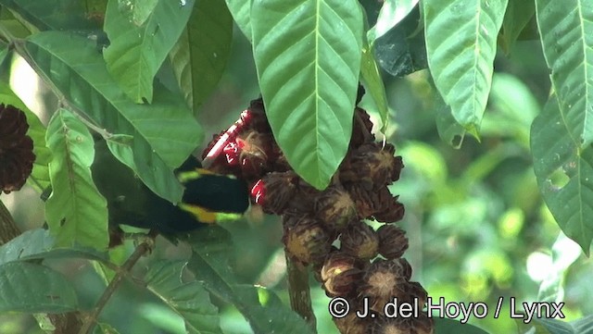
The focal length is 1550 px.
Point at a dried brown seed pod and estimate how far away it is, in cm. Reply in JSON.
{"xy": [372, 166], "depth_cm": 128.7}
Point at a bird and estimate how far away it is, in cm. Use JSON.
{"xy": [163, 212], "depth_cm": 142.3}
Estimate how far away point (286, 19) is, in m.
1.078
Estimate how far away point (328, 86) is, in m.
1.080
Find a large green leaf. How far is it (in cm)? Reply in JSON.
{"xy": [118, 109], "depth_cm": 126.3}
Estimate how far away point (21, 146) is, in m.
1.352
